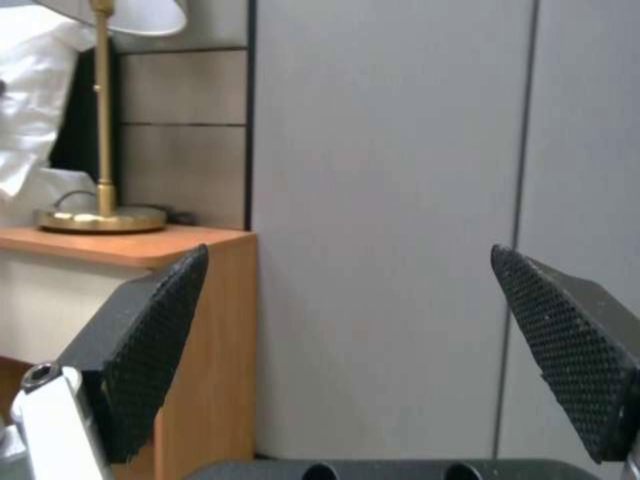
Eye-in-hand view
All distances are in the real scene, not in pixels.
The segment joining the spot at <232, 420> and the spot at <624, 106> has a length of 87.1 centimeters.
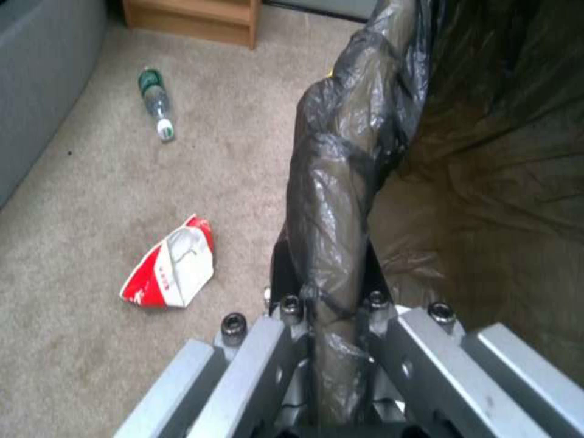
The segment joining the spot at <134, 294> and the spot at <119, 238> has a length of 11.9 centimeters.
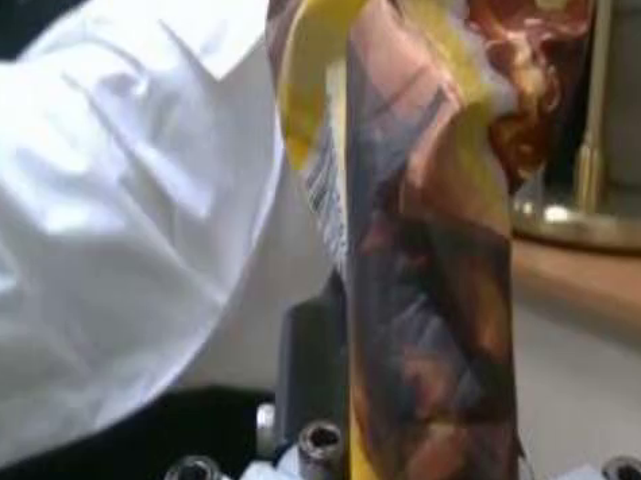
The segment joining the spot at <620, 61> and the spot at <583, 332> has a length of 42.3 centimeters.
